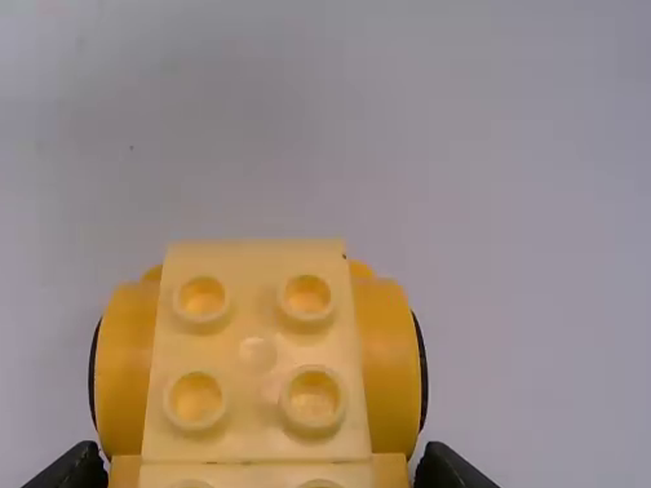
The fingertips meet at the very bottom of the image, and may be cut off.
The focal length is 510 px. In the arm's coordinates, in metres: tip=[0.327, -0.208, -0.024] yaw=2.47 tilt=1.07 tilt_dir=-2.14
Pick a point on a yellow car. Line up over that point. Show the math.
Yellow car: pixel (261, 421)
Going straight down, the gripper lands at: (256, 473)
Gap right in the image ≈ 0.006 m
Gap up in the image ≈ -0.001 m
Image right, in the arm's axes = (cos(yaw), sin(yaw)) = (cos(2.47), sin(2.47)) = (-0.783, 0.622)
Image up, in the arm's axes = (-sin(yaw), cos(yaw)) = (-0.622, -0.783)
Move = gap right × image right + gap up × image up = 0.006 × (-0.783, 0.622) + (-0.001) × (-0.622, -0.783) = (-0.004, 0.005) m
New position = tip + move = (0.327, -0.208) + (-0.004, 0.005) = (0.323, -0.203) m
Distance to move = √((-0.004)² + 0.005²) = 0.006 m
Lined up before the move (within 0.02 m)? 0.006 < 0.02, so yes
